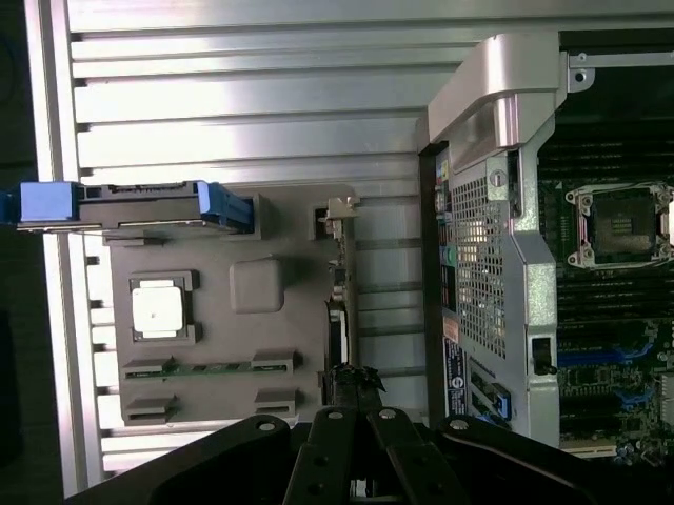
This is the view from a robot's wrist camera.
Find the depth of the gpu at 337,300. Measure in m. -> 0.310 m
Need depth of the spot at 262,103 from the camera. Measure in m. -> 0.374 m
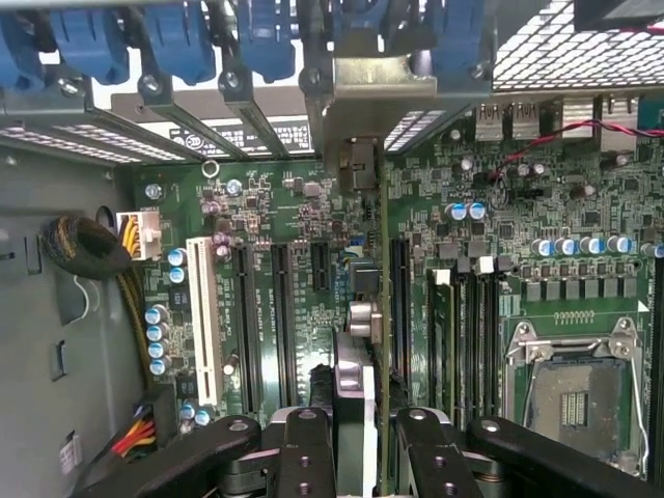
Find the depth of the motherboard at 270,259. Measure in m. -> 0.214 m
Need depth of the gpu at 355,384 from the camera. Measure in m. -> 0.119 m
